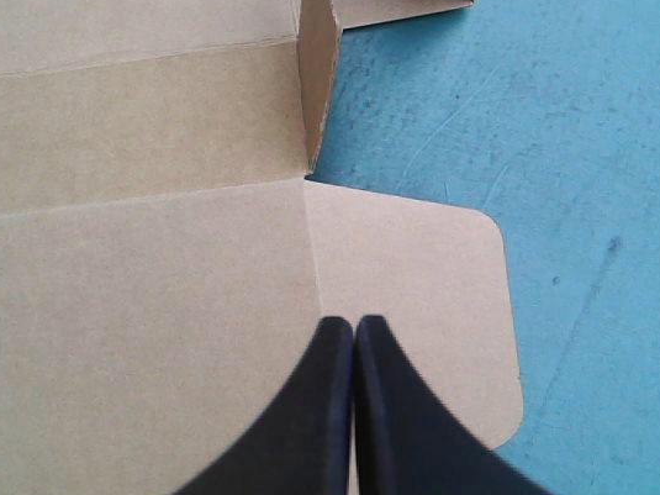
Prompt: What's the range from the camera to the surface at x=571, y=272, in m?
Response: 0.336

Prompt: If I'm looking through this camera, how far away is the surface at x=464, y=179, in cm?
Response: 34.2

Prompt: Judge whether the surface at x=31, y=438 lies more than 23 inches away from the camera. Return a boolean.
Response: False

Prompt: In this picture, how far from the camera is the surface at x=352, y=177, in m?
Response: 0.345

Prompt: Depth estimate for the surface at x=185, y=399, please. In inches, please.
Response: 13.4

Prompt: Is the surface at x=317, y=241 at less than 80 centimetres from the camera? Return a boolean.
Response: True

